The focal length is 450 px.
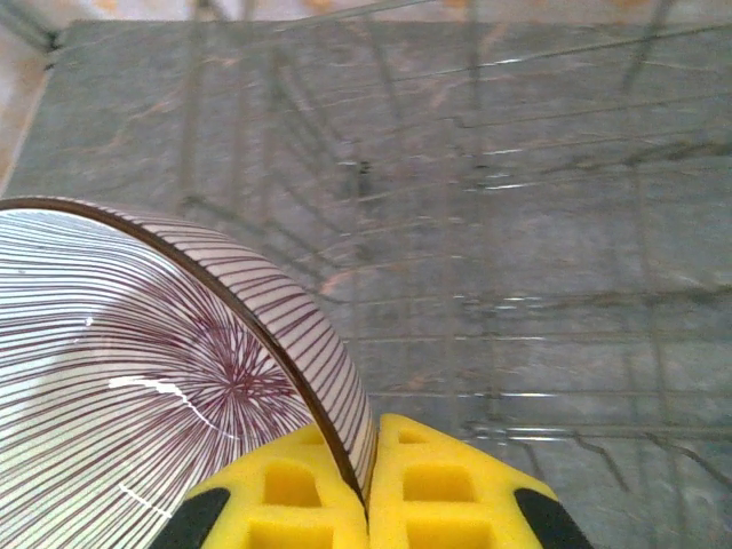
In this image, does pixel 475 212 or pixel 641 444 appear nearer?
pixel 641 444

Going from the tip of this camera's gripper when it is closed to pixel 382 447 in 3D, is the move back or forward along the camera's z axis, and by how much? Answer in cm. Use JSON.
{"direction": "back", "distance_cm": 1.7}

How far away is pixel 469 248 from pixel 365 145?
0.14 m

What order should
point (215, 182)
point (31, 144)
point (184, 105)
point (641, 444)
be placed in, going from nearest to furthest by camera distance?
point (641, 444), point (215, 182), point (184, 105), point (31, 144)

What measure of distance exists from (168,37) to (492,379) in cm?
52.5

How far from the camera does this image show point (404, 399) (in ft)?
1.19

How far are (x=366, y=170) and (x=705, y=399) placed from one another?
0.32 metres

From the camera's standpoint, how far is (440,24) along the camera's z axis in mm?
436

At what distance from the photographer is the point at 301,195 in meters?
0.43

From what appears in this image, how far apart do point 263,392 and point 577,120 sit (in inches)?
14.36

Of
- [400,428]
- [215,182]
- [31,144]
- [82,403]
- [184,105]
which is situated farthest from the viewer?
[31,144]

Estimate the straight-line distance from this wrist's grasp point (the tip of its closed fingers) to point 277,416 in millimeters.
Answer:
42

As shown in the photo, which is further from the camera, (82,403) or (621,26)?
(621,26)

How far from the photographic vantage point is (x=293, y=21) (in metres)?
0.48

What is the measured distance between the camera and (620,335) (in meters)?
0.33

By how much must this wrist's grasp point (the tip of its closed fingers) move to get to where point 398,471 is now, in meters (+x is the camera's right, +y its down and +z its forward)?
(0.004, -0.004, -0.025)

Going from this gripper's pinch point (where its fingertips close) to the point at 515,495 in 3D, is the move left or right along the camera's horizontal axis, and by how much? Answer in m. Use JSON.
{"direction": "right", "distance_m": 0.020}

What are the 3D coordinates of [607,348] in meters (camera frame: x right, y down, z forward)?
(0.179, 0.058, 0.334)

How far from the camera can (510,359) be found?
0.35 metres

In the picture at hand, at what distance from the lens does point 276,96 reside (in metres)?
0.47

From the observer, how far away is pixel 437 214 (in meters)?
0.39

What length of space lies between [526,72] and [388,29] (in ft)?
0.48

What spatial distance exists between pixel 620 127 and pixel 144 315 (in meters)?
0.39

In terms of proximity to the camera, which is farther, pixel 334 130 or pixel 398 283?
pixel 334 130

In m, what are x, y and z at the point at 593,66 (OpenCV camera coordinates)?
(0.194, -0.178, 0.386)

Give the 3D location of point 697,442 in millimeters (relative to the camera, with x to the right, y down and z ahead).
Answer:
(226, 119, 307)

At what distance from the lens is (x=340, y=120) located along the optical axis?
0.44m
